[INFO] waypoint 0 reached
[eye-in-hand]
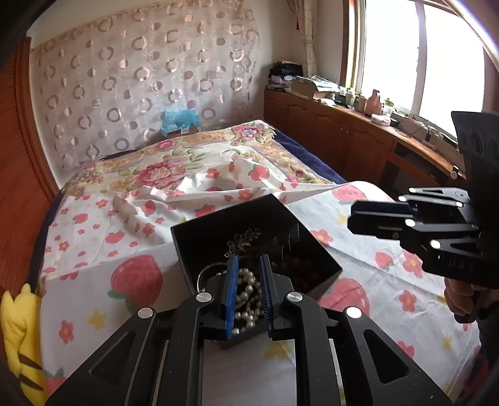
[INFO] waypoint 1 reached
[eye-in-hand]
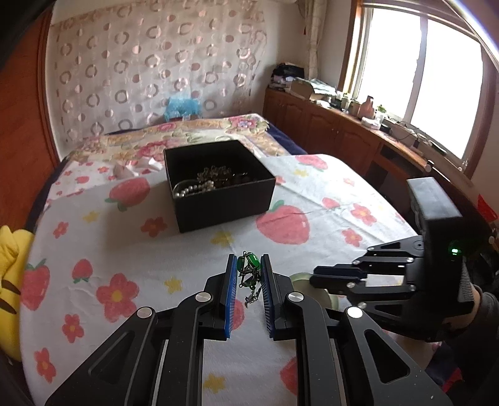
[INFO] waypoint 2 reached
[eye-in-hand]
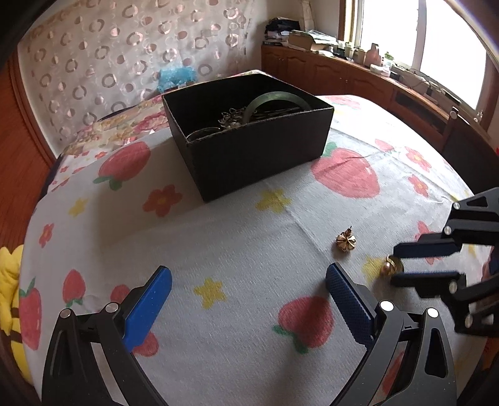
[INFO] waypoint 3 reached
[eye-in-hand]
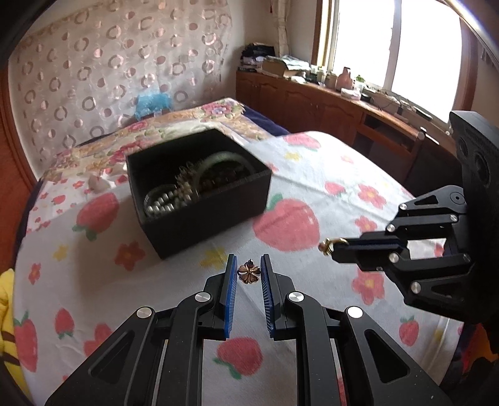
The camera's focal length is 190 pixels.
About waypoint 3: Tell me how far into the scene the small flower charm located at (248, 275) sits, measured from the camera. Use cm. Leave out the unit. 12.4
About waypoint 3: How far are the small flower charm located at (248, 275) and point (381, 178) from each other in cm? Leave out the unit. 32.5
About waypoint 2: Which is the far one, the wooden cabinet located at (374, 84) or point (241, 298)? wooden cabinet located at (374, 84)
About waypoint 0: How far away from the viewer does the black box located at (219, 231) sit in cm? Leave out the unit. 21.8
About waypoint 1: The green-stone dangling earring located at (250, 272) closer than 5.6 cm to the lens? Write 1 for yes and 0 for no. 0
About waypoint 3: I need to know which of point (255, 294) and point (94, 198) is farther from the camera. point (94, 198)
